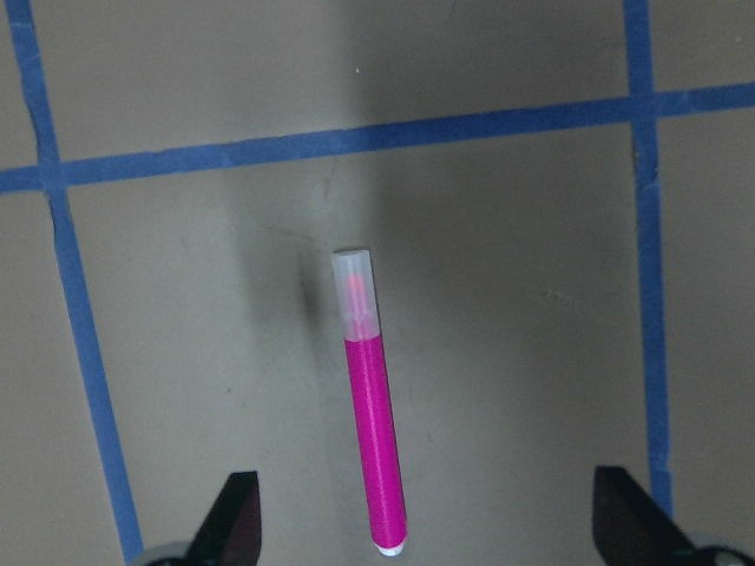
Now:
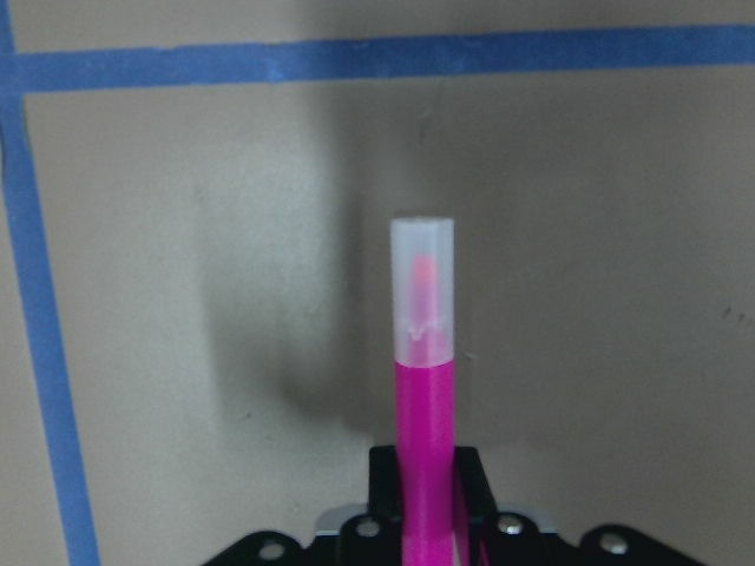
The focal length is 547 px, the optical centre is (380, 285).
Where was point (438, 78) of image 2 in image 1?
[332, 156]
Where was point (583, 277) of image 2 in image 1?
[444, 278]
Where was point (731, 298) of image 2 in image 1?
[546, 284]
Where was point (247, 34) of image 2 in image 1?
[207, 139]
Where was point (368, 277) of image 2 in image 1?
[300, 289]
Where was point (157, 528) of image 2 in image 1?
[171, 474]
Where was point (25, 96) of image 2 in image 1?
[67, 188]
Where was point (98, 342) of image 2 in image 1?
[123, 346]
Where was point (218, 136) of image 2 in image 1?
[194, 204]
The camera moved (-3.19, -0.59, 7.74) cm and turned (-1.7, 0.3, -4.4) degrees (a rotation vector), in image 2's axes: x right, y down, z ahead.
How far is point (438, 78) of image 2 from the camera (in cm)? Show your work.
In image 1: (332, 156)
Lens distortion: small
Without the rotation = (332, 156) rotated by (1.7, -0.3, 4.4) degrees = (339, 135)
Parallax in x = 339 - 438 = -99 px
Pixels from centre = 339 - 380 = -41 px
Depth = (focal length × move right - pixels from centre × move ahead) / parallax = (547 × (-3.19) - (-41) × 7.74) / (-99) = (-1744.93 - (-317.34)) / (-99) = -1427.59 / (-99) = 14.4 cm
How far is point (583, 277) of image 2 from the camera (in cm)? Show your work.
In image 1: (444, 278)
Lens distortion: small
Without the rotation = (444, 278) rotated by (1.7, -0.3, 4.4) degrees = (442, 267)
Parallax in x = 442 - 583 = -141 px
Pixels from centre = 442 - 380 = 62 px
Depth = (focal length × move right - pixels from centre × move ahead) / parallax = (547 × (-3.19) - 62 × 7.74) / (-141) = (-1744.93 - 479.88) / (-141) = -2224.81 / (-141) = 15.8 cm
